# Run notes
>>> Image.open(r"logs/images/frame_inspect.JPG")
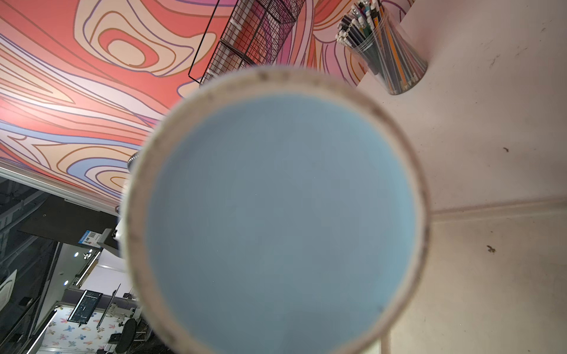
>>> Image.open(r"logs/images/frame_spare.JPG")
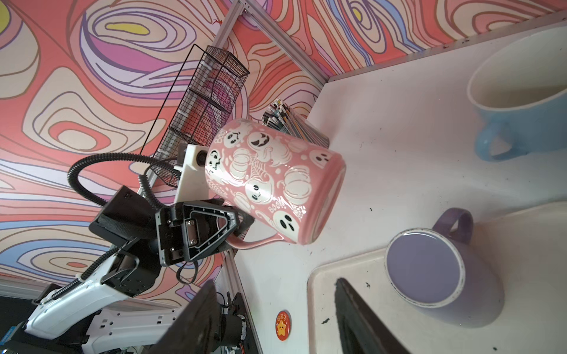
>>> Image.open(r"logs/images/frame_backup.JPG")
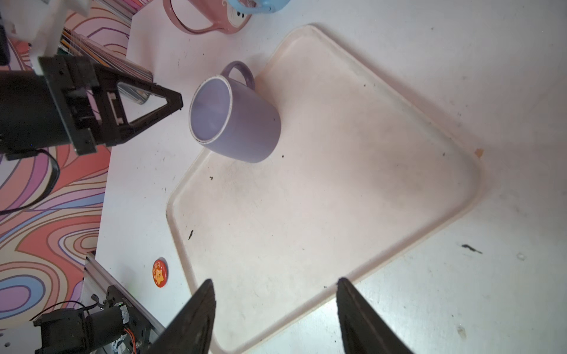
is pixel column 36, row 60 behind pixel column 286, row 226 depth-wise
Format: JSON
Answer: {"answer": false}
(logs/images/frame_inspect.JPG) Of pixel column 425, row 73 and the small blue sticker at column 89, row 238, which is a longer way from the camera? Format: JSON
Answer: {"answer": "small blue sticker at column 89, row 238"}
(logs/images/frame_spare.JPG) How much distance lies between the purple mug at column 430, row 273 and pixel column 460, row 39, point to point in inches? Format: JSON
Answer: {"answer_in": 17.5}
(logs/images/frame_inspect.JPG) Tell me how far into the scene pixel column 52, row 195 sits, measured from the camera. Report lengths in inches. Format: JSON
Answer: {"answer_in": 26.7}
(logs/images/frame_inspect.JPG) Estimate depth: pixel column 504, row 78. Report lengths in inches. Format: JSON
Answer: {"answer_in": 11.4}
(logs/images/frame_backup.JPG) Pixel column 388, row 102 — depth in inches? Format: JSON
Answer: {"answer_in": 7.9}
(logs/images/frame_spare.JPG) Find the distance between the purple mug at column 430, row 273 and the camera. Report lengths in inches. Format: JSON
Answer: {"answer_in": 7.8}
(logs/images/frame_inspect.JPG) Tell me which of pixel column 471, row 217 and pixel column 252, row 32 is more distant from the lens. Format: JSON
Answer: {"answer": "pixel column 252, row 32"}
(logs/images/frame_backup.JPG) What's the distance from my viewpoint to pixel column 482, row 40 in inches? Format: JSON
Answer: {"answer_in": 6.7}
